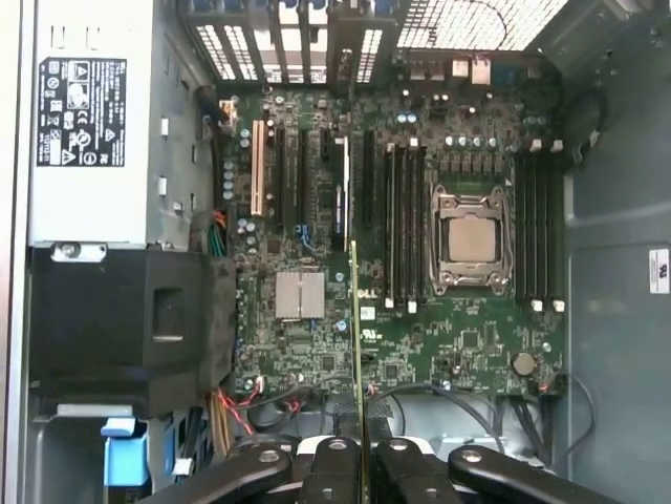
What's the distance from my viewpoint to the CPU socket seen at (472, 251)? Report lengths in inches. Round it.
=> ~15 in.
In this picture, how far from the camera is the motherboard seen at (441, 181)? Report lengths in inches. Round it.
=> ~15 in.
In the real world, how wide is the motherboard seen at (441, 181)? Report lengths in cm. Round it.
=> ~31 cm.
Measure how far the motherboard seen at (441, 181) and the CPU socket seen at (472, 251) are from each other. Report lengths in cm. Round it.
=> ~7 cm.
